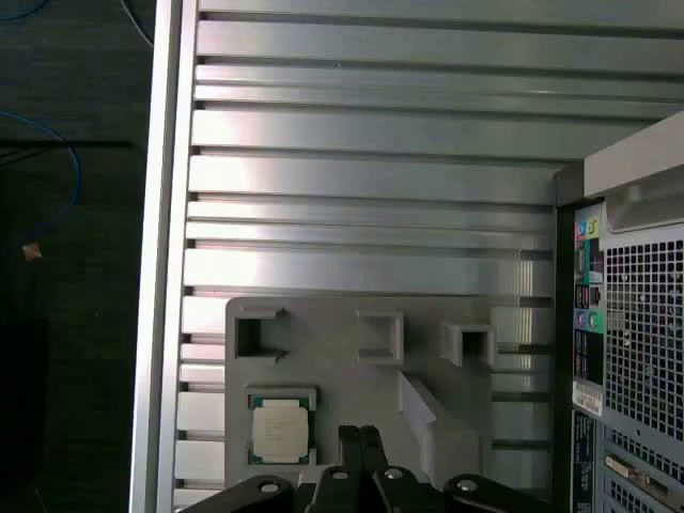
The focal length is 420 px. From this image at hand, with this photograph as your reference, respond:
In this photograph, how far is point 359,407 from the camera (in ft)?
1.128

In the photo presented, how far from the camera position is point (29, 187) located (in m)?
1.230

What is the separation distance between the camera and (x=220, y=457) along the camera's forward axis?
1.138 ft

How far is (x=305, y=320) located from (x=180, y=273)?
0.113 m

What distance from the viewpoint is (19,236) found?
1.223 m

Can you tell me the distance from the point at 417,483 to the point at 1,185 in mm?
1547

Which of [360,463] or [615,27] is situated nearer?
[360,463]

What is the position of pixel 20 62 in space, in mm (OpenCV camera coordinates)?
(-959, -594, 1247)

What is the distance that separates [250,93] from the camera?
0.362 m

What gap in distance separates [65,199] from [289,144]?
1.163 meters

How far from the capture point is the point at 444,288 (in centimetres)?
35.4

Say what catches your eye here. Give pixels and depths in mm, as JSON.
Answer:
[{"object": "grey plastic tray", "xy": [321, 343], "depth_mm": 346}, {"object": "cpu", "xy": [280, 432], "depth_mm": 326}]

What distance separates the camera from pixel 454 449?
0.673ft

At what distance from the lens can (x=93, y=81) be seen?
4.074ft

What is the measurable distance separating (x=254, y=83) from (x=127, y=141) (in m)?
1.049

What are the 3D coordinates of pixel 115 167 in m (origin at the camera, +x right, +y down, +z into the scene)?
(-0.664, -0.277, 1.229)

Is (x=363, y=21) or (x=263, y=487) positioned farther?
(x=363, y=21)
